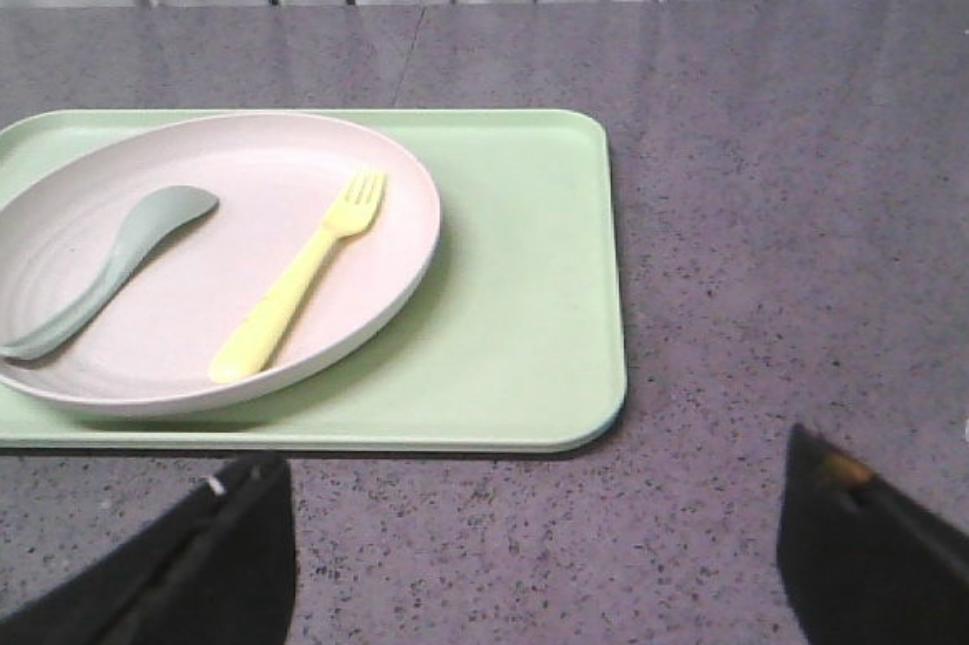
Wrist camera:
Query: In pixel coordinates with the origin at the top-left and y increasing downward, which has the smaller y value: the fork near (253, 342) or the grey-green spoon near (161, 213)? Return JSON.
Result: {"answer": "the grey-green spoon"}
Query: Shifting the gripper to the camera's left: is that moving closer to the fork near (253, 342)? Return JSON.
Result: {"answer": "yes"}
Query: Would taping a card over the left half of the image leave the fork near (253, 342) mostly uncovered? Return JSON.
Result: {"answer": "no"}
